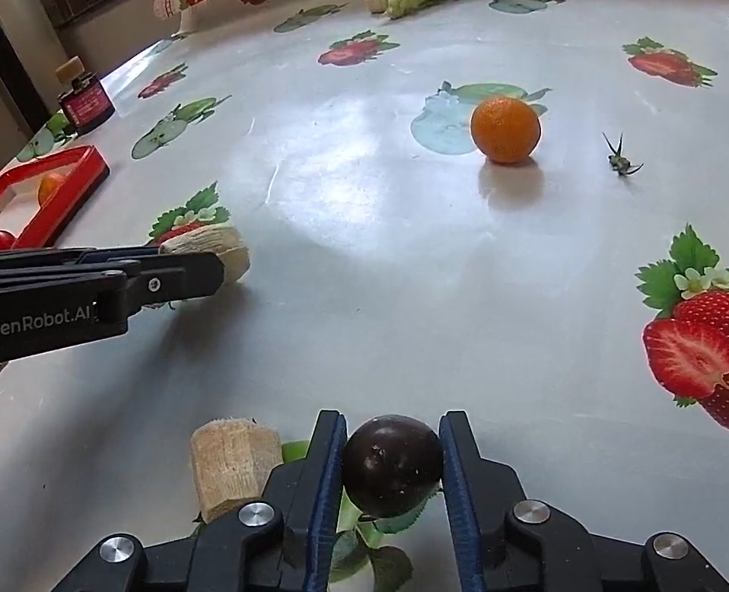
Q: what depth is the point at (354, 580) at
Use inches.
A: 4.9
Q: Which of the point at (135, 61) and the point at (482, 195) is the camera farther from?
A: point at (135, 61)
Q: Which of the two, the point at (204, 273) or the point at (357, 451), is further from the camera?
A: point at (204, 273)
